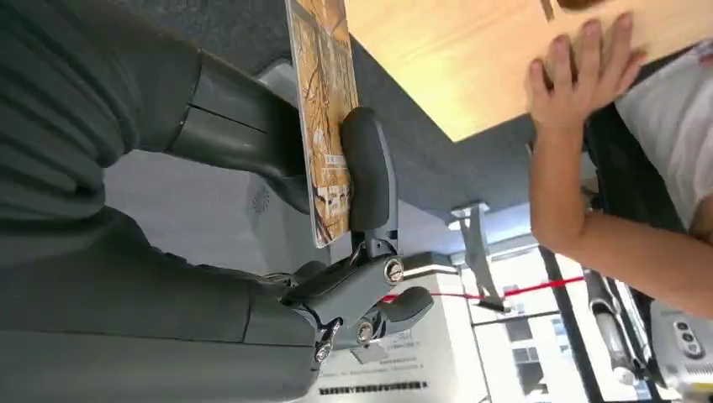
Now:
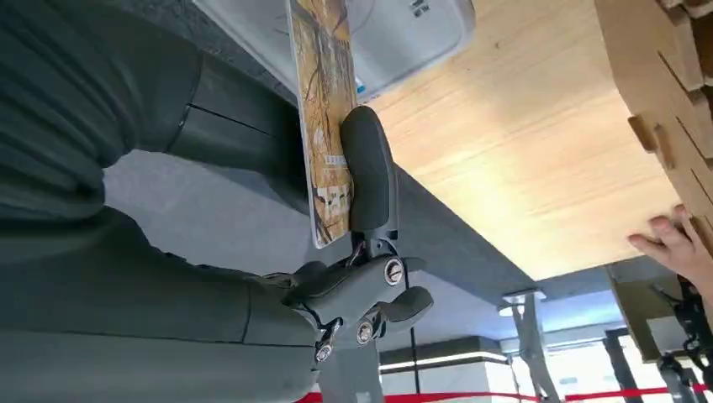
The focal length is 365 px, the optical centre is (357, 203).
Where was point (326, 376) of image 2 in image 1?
hidden
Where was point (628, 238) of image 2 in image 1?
[527, 82]
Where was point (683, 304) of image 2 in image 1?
[599, 195]
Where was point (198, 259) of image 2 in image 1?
[144, 189]
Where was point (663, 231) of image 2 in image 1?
[554, 68]
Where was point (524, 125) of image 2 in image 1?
out of view
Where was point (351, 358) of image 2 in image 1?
[303, 258]
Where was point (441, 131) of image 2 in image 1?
out of view
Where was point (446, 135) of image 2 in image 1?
out of view
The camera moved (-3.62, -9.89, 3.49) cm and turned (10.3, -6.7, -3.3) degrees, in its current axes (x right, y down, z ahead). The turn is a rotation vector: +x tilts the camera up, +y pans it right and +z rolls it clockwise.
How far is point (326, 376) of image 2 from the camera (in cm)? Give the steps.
Match in image 1: hidden, so can't triangulate
Estimated depth ≈ 111.5 cm
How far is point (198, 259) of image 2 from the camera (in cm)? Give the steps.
Match in image 1: (144, 189)
Lens distortion: small
Corrected for the turn = (144, 189) rotated by (-10.3, 6.7, 3.3) degrees = (196, 243)
Disparity in y = 243 - 259 = -16 px
Pixels from centre = 243 - 203 = 40 px
Depth = (focal length * move down - pixels from centre * move ahead) / disparity = (365 * (-9.89) - 40 * 3.49) / (-16) = (-3609.85 - 139.6) / (-16) = -3749.45 / (-16) = 234.3 cm
